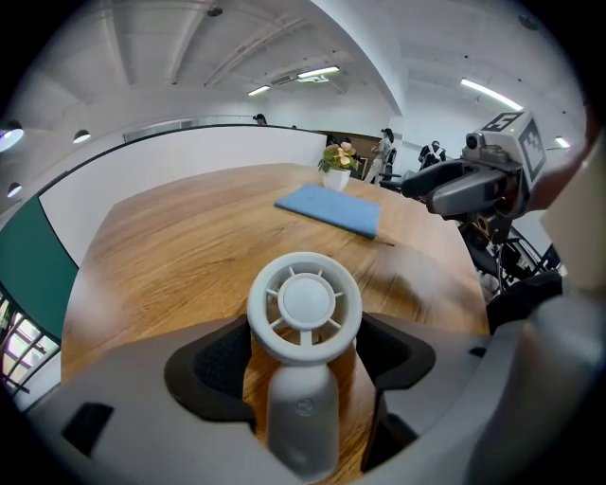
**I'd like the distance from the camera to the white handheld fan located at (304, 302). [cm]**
9.5 cm.

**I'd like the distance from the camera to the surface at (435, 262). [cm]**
19.9 cm.

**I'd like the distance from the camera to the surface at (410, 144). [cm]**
285.9 cm.

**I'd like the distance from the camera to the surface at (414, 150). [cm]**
287.6 cm.

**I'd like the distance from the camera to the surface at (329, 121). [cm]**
370.0 cm.

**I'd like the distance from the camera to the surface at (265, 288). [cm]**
9.6 cm.

